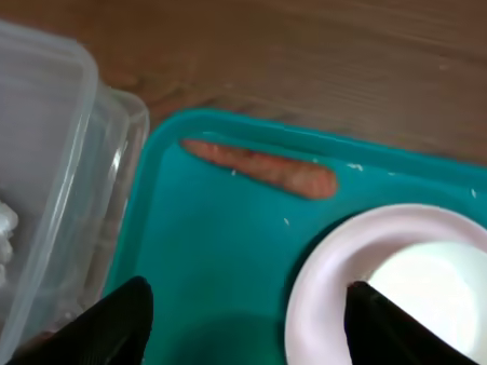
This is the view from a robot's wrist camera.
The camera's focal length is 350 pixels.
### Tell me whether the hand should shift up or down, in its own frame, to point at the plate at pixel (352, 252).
down

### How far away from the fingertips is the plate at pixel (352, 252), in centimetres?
about 18.6 centimetres

